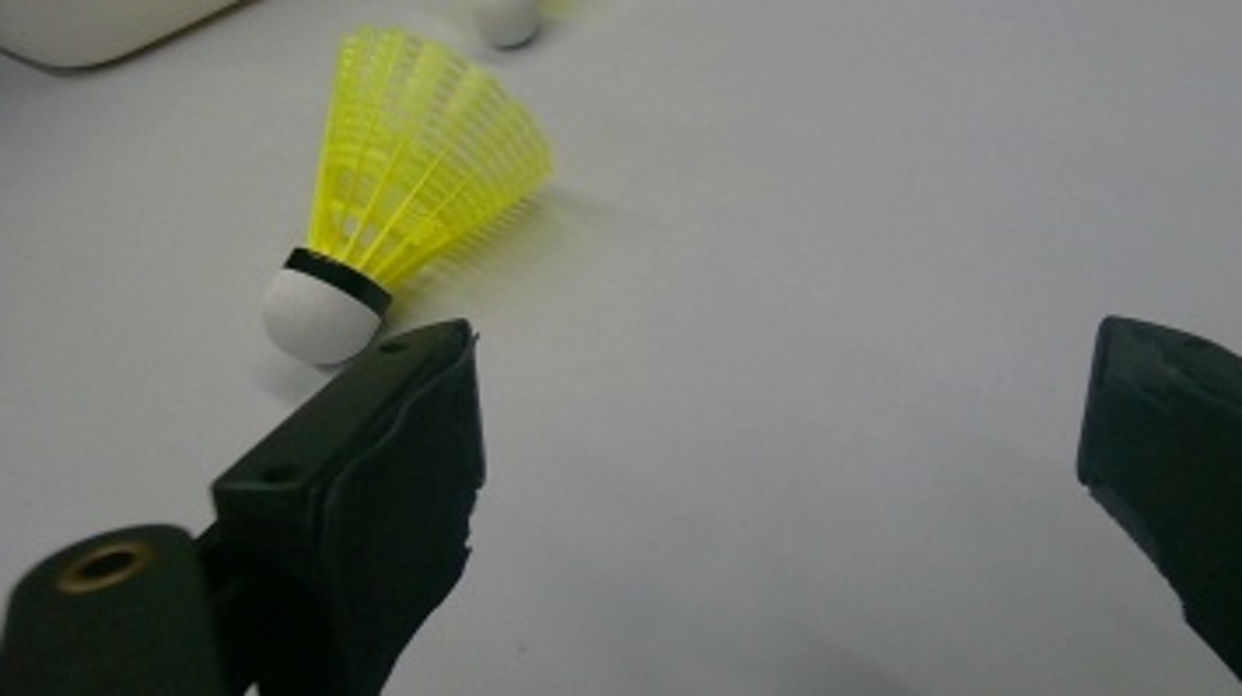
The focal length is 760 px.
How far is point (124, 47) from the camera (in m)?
0.331
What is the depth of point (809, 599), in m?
0.140
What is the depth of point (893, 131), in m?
0.241
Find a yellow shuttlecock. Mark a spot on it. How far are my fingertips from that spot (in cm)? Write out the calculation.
Where the fingertips would meet: at (775, 366), depth ≈ 11.2 cm
Yellow shuttlecock: at (435, 155), depth ≈ 19.6 cm
Ahead = object depth - fingertip depth = 19.6 - 11.2 = 8.4 cm
Right of the fingertips ≈ -8.1 cm
Down from the fingertips ≈ -4.8 cm
Straight-line distance = sqrt(ahead^2 + right^2 + down^2) = sqrt(8.4^2 + (-8.1)^2 + (-4.8)^2) = 12.6 cm
